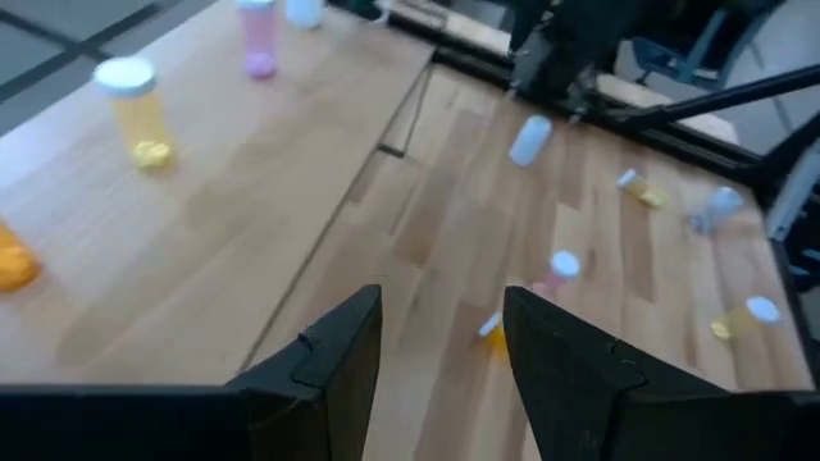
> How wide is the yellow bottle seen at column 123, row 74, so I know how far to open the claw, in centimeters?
2.4
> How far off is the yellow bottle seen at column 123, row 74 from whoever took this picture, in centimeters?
20.9
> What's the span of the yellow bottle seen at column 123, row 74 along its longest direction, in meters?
0.063
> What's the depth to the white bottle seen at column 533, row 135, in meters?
0.525
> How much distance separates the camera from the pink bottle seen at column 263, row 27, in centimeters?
29.7
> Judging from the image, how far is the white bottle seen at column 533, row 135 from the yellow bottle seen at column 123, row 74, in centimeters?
43.8
